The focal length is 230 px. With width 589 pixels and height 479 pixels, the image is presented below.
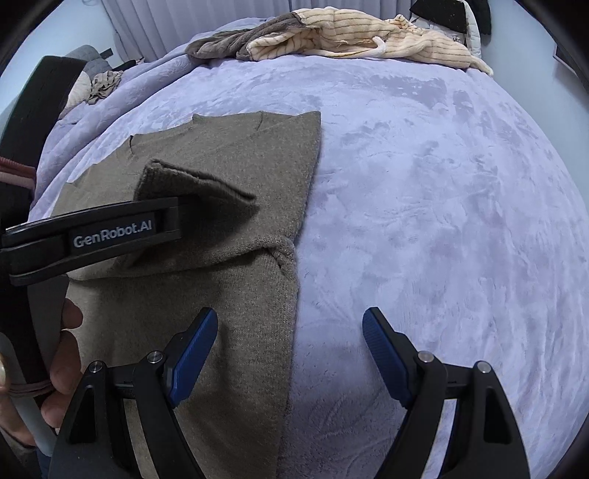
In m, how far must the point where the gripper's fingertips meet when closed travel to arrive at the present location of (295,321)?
0.006

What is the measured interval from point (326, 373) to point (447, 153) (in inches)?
9.40

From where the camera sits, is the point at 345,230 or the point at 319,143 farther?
the point at 319,143

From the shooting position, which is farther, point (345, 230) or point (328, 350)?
point (345, 230)

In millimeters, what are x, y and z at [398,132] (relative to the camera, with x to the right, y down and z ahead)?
(119, -129, 201)

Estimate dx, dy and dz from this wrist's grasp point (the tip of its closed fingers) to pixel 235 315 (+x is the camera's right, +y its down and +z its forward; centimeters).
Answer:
(-3.5, 0.3, 0.7)

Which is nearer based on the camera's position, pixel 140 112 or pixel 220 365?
pixel 220 365

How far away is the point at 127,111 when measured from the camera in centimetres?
39.0

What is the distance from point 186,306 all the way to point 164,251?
0.047 meters

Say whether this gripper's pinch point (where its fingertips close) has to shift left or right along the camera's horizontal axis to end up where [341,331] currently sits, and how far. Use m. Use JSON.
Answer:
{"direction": "right", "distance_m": 0.030}

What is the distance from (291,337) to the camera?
122 millimetres

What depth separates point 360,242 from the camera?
152mm

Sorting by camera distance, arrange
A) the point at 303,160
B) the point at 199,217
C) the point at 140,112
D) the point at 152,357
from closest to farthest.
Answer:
1. the point at 152,357
2. the point at 199,217
3. the point at 303,160
4. the point at 140,112

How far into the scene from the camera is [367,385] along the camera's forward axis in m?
0.107

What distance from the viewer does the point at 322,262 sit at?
149mm

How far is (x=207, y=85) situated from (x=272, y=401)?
0.486 m

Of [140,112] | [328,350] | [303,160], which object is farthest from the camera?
[140,112]

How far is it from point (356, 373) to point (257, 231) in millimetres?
110

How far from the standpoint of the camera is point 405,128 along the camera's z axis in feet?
0.667

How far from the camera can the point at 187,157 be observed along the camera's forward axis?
8.91 inches

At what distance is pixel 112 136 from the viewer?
0.320 metres

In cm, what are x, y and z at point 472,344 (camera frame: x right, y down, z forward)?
(12.3, 6.2, 10.5)

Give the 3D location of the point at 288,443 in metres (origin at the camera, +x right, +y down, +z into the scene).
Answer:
(0.000, 0.111, 0.097)

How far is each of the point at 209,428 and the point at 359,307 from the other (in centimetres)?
12.4

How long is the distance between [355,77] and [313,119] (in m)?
0.164

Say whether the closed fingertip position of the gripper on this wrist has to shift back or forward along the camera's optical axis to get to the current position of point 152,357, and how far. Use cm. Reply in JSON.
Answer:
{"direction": "back", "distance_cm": 6.0}

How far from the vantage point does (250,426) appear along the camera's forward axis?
0.335 ft
